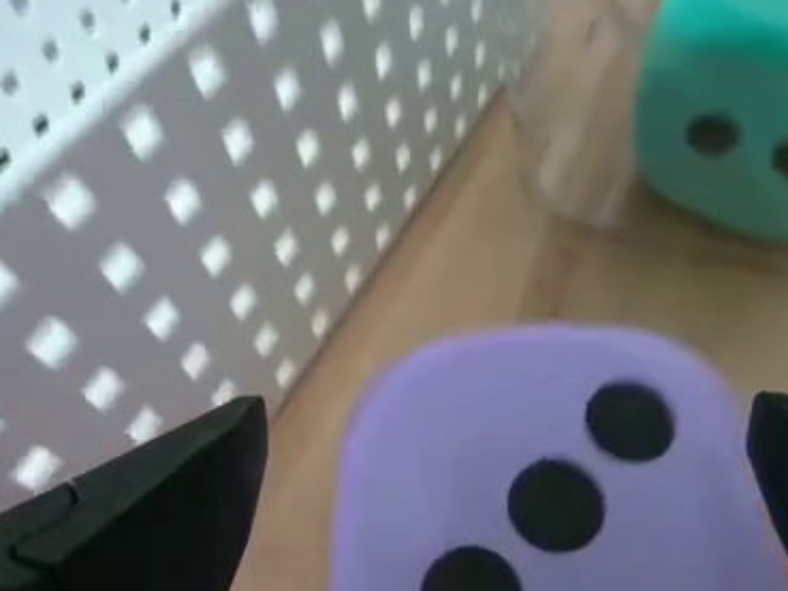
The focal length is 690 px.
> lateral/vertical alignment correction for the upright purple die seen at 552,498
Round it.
1 cm to the right and 2 cm down
